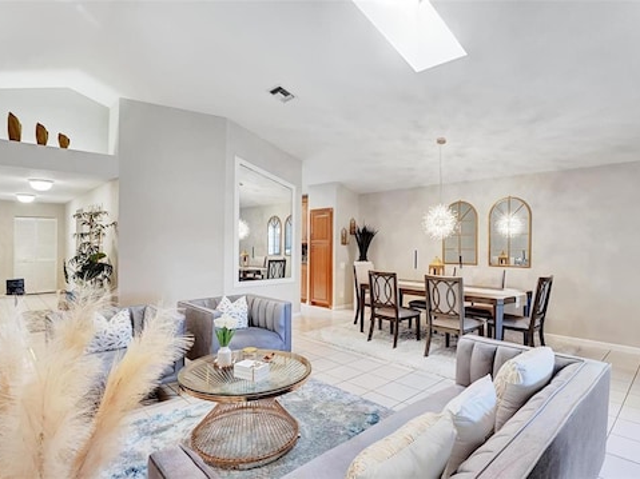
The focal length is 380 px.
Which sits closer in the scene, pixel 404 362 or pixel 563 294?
pixel 404 362

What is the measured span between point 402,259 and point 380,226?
2.80ft

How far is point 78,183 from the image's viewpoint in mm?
5412

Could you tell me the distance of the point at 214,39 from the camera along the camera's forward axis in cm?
347

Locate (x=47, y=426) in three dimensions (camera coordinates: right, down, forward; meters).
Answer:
(-0.36, 0.25, 0.53)

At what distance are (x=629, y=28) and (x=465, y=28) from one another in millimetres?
1105

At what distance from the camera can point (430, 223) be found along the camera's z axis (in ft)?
17.0

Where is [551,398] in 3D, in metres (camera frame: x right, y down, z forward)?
(0.95, 0.65, 1.51)

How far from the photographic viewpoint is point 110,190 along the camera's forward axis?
5.09m

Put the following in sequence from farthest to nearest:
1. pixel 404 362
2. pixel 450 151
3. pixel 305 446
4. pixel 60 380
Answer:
1. pixel 450 151
2. pixel 404 362
3. pixel 305 446
4. pixel 60 380

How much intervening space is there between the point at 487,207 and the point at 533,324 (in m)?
2.22

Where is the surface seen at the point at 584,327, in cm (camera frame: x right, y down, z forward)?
(364, 121, 503)

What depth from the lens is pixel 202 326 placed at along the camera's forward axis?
362cm

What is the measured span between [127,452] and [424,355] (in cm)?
315

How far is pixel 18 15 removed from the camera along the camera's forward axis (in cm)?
330

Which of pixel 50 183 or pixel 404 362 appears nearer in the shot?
pixel 404 362

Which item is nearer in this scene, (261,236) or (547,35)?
(547,35)

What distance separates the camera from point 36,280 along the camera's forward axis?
8.80m

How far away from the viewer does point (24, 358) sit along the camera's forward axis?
581 millimetres

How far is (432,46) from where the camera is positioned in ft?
10.8

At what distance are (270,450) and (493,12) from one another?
3.33 meters

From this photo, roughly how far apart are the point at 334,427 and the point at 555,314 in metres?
4.15

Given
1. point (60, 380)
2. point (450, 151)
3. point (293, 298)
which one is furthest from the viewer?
point (293, 298)
